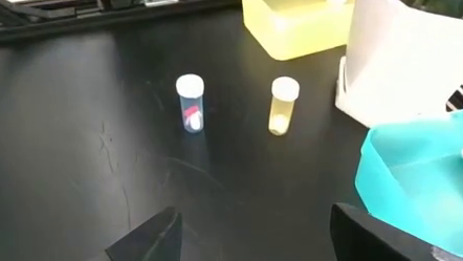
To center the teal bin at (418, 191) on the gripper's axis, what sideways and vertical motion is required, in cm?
Right 17.4 cm, down 8.7 cm.
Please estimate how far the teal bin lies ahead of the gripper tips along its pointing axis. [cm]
20.9 cm.
